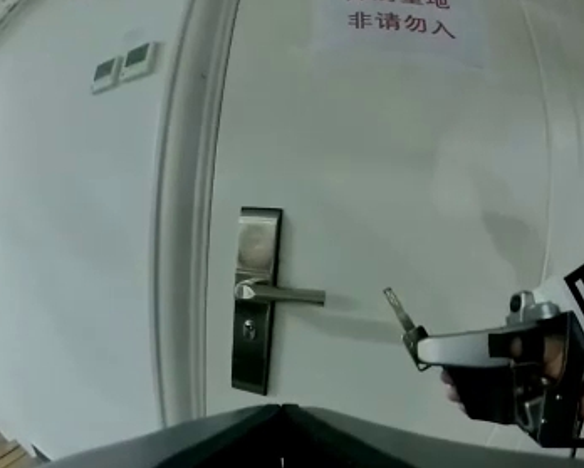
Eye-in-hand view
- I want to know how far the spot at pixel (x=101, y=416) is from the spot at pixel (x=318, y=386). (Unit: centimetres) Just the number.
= 62.8
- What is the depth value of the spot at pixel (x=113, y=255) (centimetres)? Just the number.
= 47.0
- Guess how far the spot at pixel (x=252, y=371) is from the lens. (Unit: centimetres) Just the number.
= 40.2
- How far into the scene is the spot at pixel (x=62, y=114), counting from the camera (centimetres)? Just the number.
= 54.0
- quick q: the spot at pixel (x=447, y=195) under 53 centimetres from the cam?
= Yes.
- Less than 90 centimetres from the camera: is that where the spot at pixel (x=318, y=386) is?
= Yes.
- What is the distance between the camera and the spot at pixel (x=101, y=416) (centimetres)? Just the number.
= 47.3
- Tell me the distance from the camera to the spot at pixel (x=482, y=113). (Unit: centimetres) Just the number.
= 35.7
